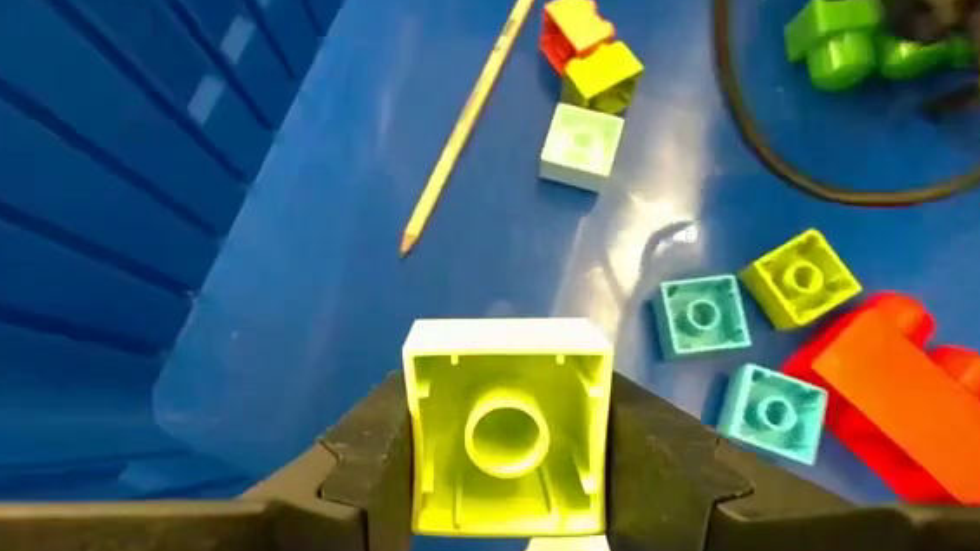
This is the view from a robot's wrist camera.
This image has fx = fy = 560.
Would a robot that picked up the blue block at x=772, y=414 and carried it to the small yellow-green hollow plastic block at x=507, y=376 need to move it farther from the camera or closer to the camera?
closer
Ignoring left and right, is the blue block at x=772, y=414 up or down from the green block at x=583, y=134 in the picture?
down
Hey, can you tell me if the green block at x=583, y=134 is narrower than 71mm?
yes
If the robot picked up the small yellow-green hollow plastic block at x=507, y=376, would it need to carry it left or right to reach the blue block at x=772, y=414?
right
